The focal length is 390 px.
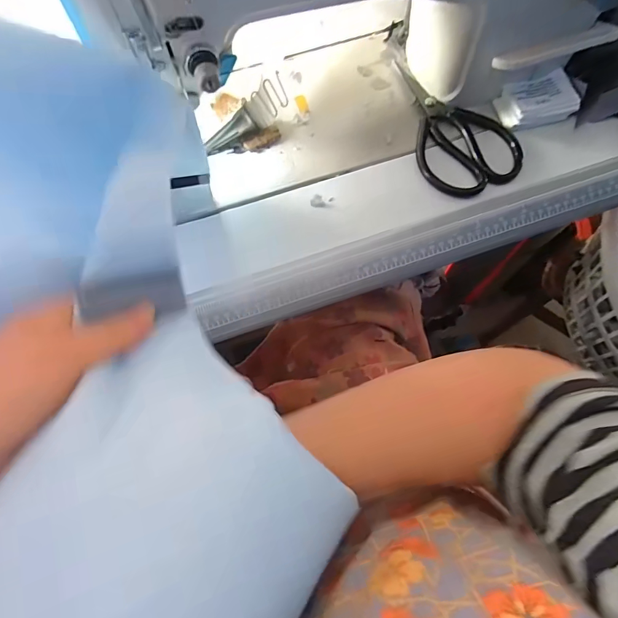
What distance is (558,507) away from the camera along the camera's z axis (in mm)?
196

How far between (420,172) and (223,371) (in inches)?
12.04

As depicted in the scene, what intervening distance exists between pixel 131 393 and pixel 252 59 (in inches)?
16.89

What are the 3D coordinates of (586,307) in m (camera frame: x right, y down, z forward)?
(0.422, -0.002, 0.591)

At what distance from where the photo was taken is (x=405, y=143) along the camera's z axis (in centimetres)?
41.4

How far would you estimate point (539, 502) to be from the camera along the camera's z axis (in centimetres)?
20.3

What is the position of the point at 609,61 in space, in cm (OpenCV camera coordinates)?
(29.9, -24.7, 38.9)

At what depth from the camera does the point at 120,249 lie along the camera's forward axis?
0.234 metres

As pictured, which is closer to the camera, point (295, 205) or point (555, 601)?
point (555, 601)

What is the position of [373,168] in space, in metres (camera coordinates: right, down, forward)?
(0.067, -0.146, 0.405)

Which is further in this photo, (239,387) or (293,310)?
(293,310)

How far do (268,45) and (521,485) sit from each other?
0.511m

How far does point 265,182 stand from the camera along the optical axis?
40.3cm

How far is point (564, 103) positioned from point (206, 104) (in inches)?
14.84

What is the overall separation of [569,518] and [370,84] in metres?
0.445

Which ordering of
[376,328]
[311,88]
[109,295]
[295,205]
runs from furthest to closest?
[376,328] > [311,88] > [295,205] > [109,295]

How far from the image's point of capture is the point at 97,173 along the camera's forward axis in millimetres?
230

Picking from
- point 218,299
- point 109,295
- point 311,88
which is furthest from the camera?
point 311,88

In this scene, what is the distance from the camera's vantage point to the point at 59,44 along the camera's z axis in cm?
22.8

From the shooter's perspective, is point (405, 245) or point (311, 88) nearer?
point (405, 245)

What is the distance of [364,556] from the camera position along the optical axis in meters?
0.211

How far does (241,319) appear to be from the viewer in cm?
36.3

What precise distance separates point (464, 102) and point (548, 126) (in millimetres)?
92
